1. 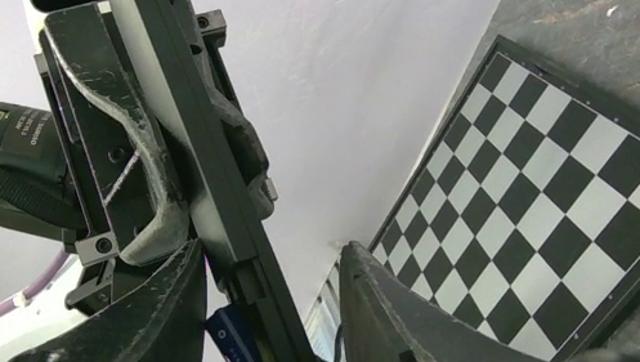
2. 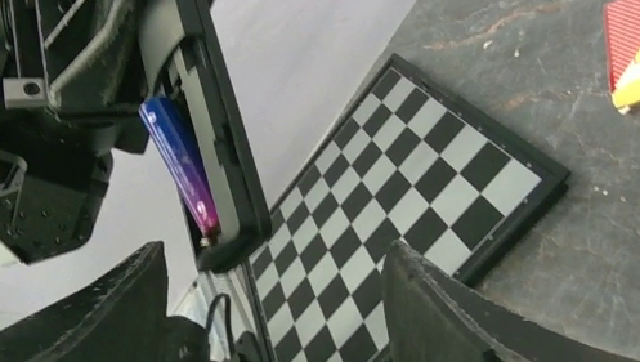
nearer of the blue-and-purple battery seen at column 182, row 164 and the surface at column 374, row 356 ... The blue-and-purple battery seen at column 182, row 164
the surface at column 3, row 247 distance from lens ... 33.8 centimetres
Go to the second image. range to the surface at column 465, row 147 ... 47.8 centimetres
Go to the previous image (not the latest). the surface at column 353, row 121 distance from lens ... 75.0 centimetres
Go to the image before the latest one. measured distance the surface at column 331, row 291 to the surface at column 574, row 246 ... 43.5 centimetres
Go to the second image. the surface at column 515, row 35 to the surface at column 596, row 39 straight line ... 9.1 centimetres
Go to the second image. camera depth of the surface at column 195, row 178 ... 14.3 centimetres
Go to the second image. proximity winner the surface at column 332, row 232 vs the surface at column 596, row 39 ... The surface at column 596, row 39
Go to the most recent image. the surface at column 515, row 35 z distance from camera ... 53.4 centimetres
